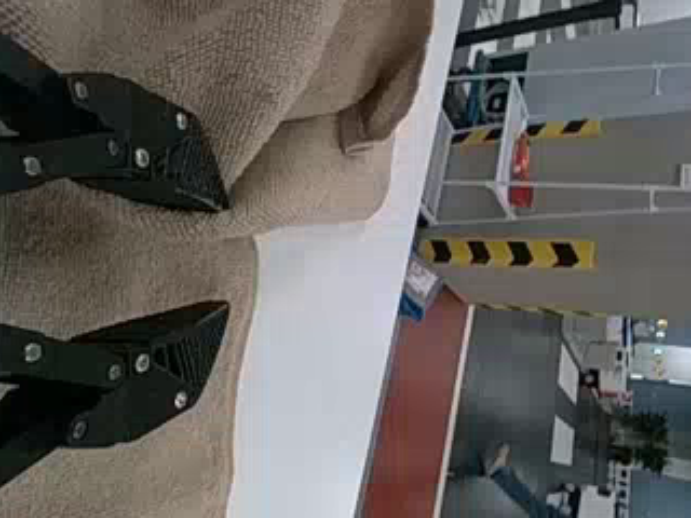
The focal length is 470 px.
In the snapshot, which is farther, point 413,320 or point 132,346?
point 413,320

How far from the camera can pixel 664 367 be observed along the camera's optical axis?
429.06 inches

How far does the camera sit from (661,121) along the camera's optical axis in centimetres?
187.8

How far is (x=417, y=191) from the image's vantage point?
1.496ft

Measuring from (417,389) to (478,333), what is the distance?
3.142 ft

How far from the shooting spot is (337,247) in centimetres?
35.4

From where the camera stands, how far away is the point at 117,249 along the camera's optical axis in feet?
0.697

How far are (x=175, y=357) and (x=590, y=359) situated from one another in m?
8.636

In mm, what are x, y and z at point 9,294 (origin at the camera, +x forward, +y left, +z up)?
(182, 122, -13)

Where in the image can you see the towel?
[281,65]

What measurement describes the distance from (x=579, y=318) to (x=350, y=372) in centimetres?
686.4

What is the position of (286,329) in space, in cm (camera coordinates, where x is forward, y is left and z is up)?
(31.2, 3.8, -4.6)

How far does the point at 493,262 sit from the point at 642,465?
12.621 metres

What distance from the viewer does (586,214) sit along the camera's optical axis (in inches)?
70.46

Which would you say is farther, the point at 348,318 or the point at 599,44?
the point at 599,44

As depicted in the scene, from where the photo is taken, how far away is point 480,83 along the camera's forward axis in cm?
248.0

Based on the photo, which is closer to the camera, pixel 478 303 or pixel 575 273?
pixel 575 273

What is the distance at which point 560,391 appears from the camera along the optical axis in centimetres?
601.1
